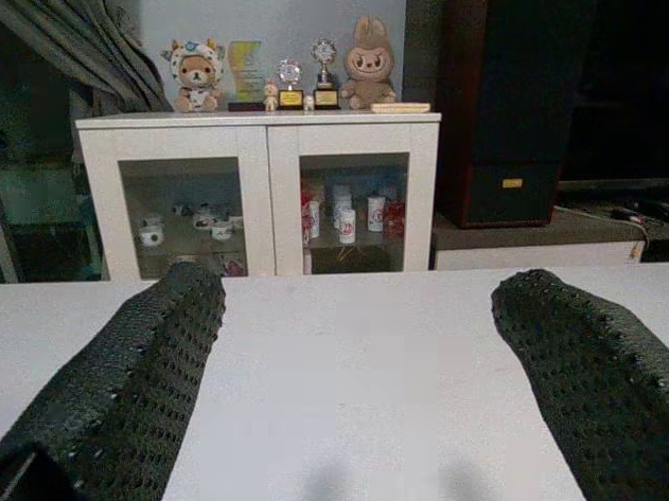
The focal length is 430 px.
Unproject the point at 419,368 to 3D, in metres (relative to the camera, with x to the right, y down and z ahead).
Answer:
(0.070, 0.098, 0.357)

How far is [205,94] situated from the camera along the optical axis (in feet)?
3.437

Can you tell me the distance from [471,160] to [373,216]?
25.7 centimetres

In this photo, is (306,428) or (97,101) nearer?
(306,428)

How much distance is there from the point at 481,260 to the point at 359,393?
0.767 meters

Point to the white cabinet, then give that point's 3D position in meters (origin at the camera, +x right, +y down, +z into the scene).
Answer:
(262, 188), at (-0.152, -0.132, 0.902)

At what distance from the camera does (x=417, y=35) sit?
1155 millimetres

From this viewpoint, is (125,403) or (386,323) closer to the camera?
(125,403)

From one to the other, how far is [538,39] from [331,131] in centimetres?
46.8

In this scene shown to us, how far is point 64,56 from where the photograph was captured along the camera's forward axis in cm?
102.8

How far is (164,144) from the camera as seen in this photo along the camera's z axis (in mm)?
856

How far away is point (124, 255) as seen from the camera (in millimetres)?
920

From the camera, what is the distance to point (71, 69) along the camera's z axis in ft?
3.411

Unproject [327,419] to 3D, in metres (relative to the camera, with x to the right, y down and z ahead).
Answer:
(-0.005, 0.120, 0.303)

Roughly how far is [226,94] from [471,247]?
716mm

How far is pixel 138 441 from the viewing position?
0.066 meters

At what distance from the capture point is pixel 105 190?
2.858 feet

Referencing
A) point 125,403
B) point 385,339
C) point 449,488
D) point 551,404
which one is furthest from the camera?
point 385,339
